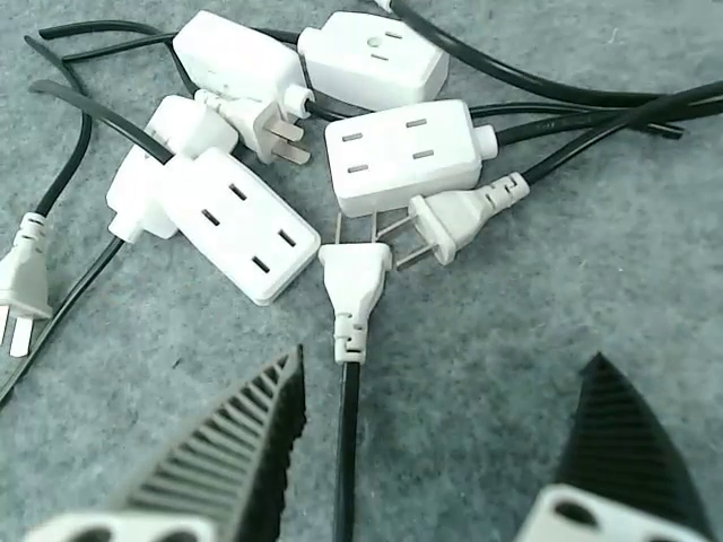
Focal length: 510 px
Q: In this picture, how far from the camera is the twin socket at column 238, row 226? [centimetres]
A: Approx. 14.9 centimetres
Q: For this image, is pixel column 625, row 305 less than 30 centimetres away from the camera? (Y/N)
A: Y
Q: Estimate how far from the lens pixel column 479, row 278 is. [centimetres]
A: Approx. 15.0 centimetres
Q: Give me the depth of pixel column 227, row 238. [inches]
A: Approx. 5.9 inches
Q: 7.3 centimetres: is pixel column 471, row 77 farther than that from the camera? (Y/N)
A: Y
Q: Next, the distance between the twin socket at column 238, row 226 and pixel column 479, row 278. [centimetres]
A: Approx. 7.2 centimetres
